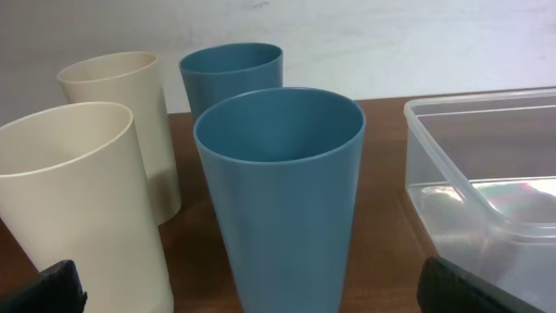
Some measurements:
### Can you tell how much farther the camera is from the point at column 464, row 70 than from the point at column 65, row 144? I need it in mm.
367 mm

### Can you tell how much farther the camera is from the point at column 494, row 46 than from the point at column 71, row 257? I need it in mm.
392 mm

### Can you tell how much farther the camera is from the point at column 66, row 202 than from the point at column 421, row 279? I need it in mm.
77 mm

### Give me the range from the camera to the point at column 463, row 10. I need it in mm.
554 mm

